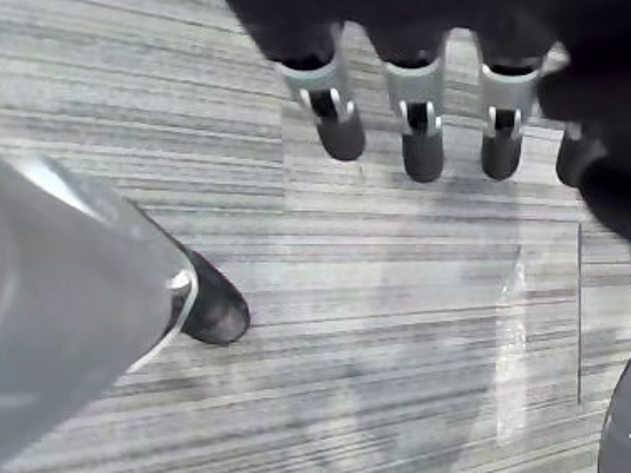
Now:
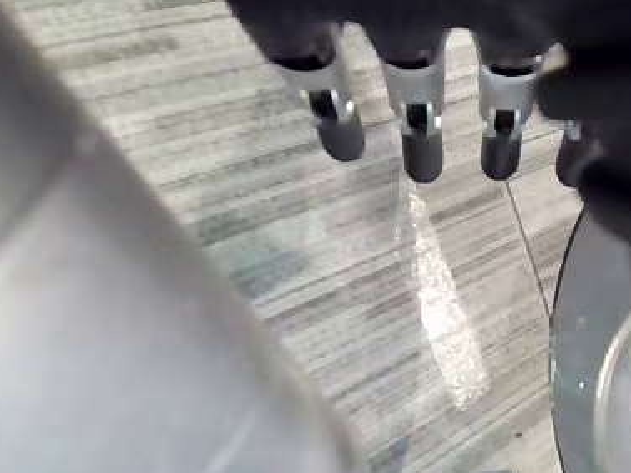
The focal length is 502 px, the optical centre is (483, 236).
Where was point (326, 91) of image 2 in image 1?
on the gripper
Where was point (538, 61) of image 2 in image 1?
on the gripper
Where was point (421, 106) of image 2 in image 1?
on the gripper
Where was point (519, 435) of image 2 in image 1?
out of view
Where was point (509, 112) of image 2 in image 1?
on the gripper
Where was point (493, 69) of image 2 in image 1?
on the gripper
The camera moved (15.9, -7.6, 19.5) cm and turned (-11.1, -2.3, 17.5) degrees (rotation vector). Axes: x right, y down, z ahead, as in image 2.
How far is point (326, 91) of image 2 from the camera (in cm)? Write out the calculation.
Same point in image 1: it moves with the camera, so can't triangulate
Depth ≈ 15.0 cm
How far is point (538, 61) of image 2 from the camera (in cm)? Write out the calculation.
Same point in image 1: it moves with the camera, so can't triangulate
Depth ≈ 13.0 cm
